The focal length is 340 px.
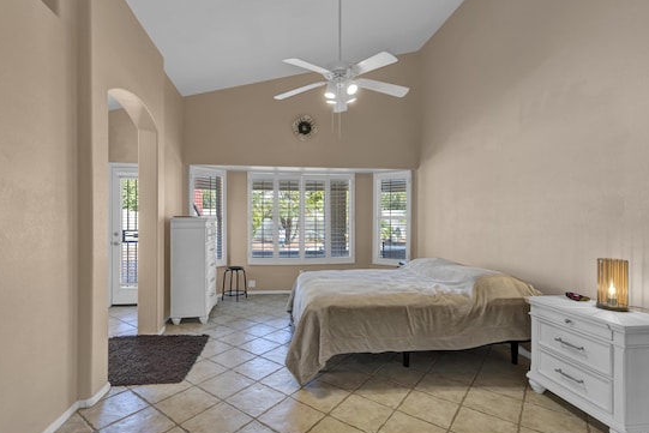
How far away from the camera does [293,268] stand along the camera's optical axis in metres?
5.96

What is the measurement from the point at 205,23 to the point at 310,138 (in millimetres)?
2303

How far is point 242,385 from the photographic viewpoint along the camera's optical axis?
2.66 metres

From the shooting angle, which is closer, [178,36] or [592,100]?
[592,100]

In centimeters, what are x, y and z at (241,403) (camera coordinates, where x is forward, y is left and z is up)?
(239, 60, -135)

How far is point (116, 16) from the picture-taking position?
2758 mm

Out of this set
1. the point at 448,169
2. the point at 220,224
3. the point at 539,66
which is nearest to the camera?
the point at 539,66

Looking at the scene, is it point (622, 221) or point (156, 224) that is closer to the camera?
point (622, 221)

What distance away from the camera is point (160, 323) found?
3.86 metres

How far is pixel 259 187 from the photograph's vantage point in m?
5.91

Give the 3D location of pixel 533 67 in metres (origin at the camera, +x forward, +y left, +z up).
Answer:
(3.34, -1.96, 1.40)

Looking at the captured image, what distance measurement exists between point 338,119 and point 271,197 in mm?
1739

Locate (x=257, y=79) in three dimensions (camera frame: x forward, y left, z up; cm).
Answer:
(512, 102, 204)

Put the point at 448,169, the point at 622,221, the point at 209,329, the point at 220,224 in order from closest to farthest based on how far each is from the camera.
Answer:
the point at 622,221
the point at 209,329
the point at 448,169
the point at 220,224

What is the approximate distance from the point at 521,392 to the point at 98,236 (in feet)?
11.1

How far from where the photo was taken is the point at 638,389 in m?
2.02

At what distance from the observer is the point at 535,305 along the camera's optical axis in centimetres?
265

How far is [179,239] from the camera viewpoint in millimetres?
4231

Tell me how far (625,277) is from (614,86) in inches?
53.8

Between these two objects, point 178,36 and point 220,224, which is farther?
point 220,224

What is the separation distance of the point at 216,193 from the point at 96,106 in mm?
3304

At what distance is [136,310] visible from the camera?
483cm

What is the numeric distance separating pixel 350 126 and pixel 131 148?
10.9 ft
